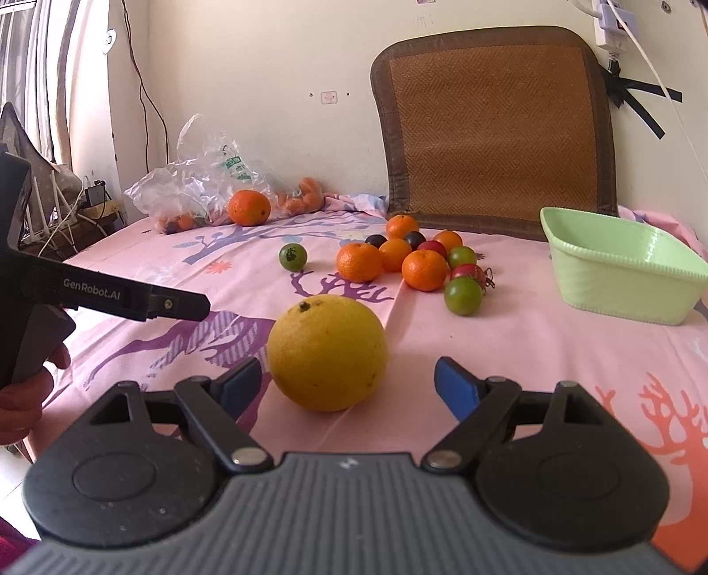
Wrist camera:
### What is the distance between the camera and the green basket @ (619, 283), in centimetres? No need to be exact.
18 cm

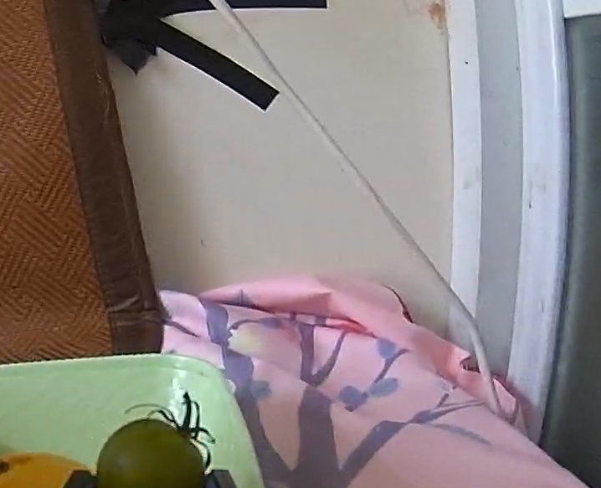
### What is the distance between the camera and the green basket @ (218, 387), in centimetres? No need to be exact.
25 cm

